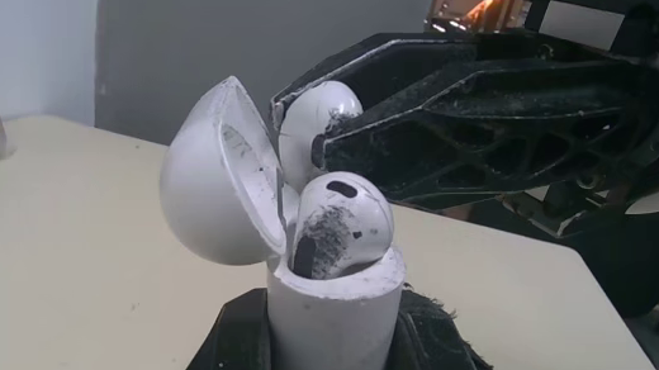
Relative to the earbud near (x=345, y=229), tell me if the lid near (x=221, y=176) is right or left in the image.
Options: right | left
left
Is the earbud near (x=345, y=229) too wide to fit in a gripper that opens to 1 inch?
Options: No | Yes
No
